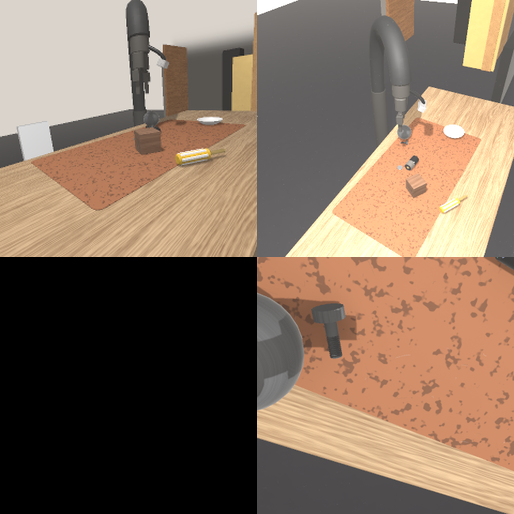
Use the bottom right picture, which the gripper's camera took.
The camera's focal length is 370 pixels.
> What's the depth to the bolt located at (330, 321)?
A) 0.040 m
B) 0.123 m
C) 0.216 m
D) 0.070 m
C
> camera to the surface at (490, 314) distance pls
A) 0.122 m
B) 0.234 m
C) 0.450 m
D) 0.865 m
B
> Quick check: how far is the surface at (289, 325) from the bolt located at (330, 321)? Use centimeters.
2.6 cm
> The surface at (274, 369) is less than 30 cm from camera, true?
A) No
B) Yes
B
